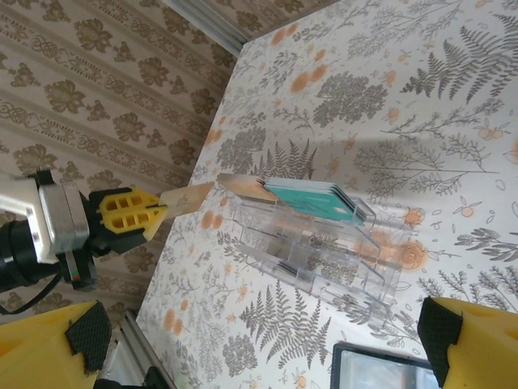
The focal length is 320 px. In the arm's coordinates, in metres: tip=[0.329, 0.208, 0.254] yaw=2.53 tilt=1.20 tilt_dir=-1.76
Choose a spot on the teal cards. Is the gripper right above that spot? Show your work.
Teal cards: at (316, 199)
Where the gripper would land: (500, 361)
Error right in the picture ≈ -0.067 m
Error up in the picture ≈ 0.125 m
Picture right, in the arm's axes = (cos(yaw), sin(yaw)) = (cos(2.53), sin(2.53)) = (-0.819, 0.574)
Picture up, in the arm's axes = (-sin(yaw), cos(yaw)) = (-0.574, -0.819)
Move = error right × picture right + error up × picture up = -0.067 × (-0.819, 0.574) + 0.125 × (-0.574, -0.819) = (-0.017, -0.141) m
Goal = tip + move = (0.329, 0.208) + (-0.017, -0.141) = (0.312, 0.067) m
Length of the move = √((-0.017)² + (-0.141)²) = 0.142 m
Lined up (within 0.02 m)? 0.142 ≥ 0.02, so no
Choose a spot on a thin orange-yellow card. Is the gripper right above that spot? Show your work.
Thin orange-yellow card: at (188, 198)
Where the gripper would land: (500, 361)
Error right in the picture ≈ -0.200 m
Error up in the picture ≈ 0.169 m
Picture right, in the arm's axes = (cos(yaw), sin(yaw)) = (cos(2.53), sin(2.53)) = (-0.819, 0.574)
Picture up, in the arm's axes = (-sin(yaw), cos(yaw)) = (-0.574, -0.819)
Move = error right × picture right + error up × picture up = -0.200 × (-0.819, 0.574) + 0.169 × (-0.574, -0.819) = (0.067, -0.253) m
Goal = tip + move = (0.329, 0.208) + (0.067, -0.253) = (0.396, -0.045) m
Length of the move = √(0.067² + (-0.253)²) = 0.262 m
Lined up (within 0.02 m)? 0.262 ≥ 0.02, so no
